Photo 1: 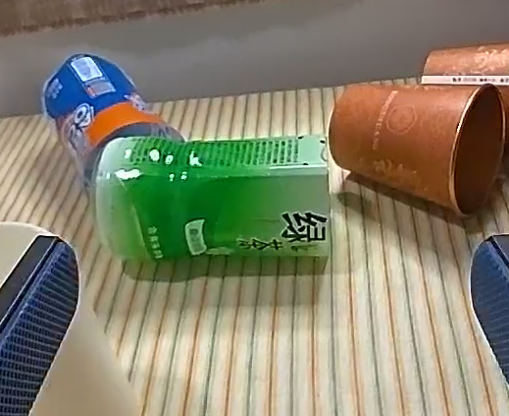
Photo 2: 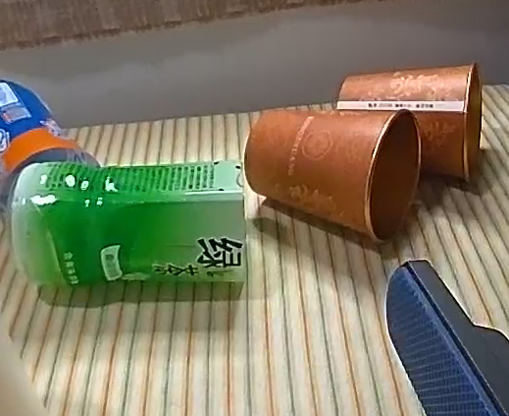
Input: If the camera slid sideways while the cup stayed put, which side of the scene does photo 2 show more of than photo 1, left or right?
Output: right
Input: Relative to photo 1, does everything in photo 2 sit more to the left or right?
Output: left
